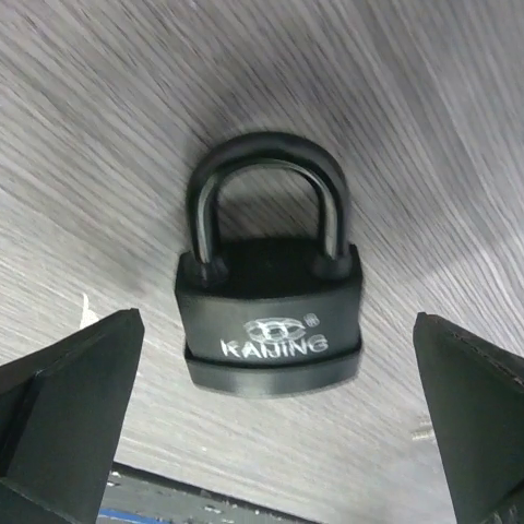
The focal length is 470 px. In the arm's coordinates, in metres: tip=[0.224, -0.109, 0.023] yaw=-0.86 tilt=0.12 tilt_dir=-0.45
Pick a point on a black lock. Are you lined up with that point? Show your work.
Black lock: at (266, 289)
Where the gripper would land: (274, 321)
Offset right in the image ≈ -0.003 m
Offset up in the image ≈ 0.025 m
Image right, in the arm's axes = (cos(yaw), sin(yaw)) = (cos(-0.86), sin(-0.86)) = (0.652, -0.758)
Image up, in the arm's axes = (-sin(yaw), cos(yaw)) = (0.758, 0.652)
Move = offset right × image right + offset up × image up = -0.003 × (0.652, -0.758) + 0.025 × (0.758, 0.652) = (0.017, 0.019) m
Target = tip + move = (0.224, -0.109) + (0.017, 0.019) = (0.241, -0.090) m
Distance to move = √(0.017² + 0.019²) = 0.025 m
Lined up (within 0.02 m)? 0.025 ≥ 0.02, so no
